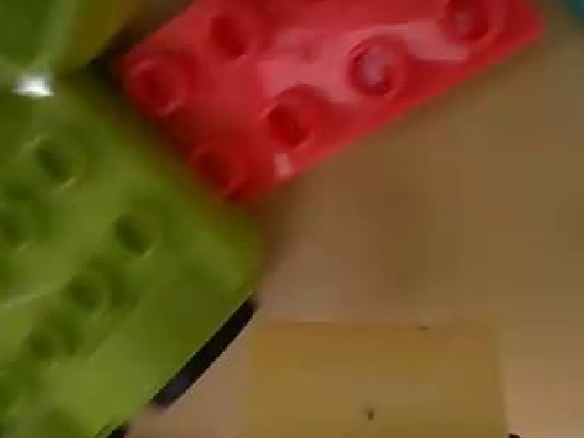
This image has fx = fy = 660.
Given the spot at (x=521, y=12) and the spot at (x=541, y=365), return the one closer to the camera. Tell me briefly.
That's the spot at (x=521, y=12).

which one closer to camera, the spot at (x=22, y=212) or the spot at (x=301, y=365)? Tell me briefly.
Looks like the spot at (x=301, y=365).

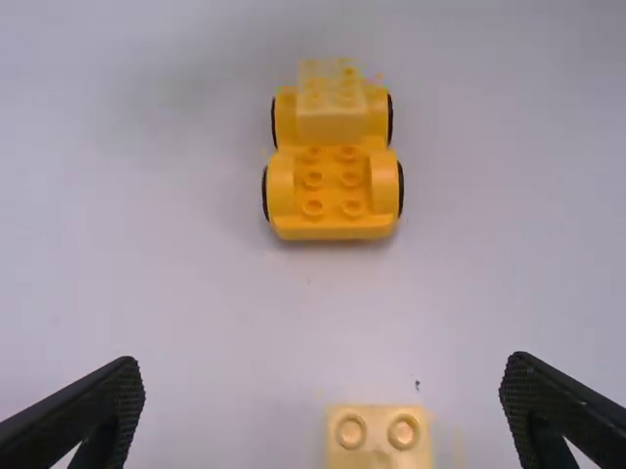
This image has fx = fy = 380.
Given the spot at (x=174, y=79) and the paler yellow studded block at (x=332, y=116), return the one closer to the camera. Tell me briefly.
That's the paler yellow studded block at (x=332, y=116).

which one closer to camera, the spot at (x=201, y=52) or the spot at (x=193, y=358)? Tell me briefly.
Looks like the spot at (x=193, y=358).

